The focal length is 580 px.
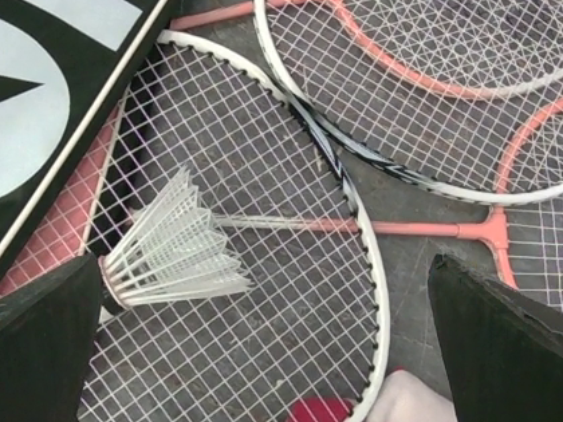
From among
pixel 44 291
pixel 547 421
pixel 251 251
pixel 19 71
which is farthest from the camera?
pixel 251 251

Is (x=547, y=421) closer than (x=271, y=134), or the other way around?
(x=547, y=421)

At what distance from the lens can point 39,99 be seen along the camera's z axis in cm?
26.4

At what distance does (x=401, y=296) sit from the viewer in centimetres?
32.8

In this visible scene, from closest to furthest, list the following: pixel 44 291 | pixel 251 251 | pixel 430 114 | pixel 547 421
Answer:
pixel 547 421 → pixel 44 291 → pixel 251 251 → pixel 430 114

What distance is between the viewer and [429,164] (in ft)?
1.116

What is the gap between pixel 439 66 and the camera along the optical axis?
14.23 inches

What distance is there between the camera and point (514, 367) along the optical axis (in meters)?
0.100

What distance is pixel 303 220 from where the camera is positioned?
31.6cm

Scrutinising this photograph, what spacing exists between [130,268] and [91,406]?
7.6 cm

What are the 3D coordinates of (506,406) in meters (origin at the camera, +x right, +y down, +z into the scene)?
(0.040, 0.035, 0.103)

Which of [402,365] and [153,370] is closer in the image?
[153,370]

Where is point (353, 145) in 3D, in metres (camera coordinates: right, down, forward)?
(0.040, -0.037, 0.325)

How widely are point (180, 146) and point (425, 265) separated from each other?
154mm

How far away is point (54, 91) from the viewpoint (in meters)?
0.267

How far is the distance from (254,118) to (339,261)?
9.2 cm

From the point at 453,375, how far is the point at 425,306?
20.2 centimetres

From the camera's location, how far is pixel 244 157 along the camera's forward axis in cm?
32.1

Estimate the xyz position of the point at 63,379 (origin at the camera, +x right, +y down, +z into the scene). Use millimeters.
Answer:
(-46, 35, 121)

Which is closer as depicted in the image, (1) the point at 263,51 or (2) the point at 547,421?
(2) the point at 547,421

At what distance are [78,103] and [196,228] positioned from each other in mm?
90

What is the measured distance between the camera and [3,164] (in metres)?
0.254

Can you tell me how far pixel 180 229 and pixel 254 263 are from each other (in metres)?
0.078
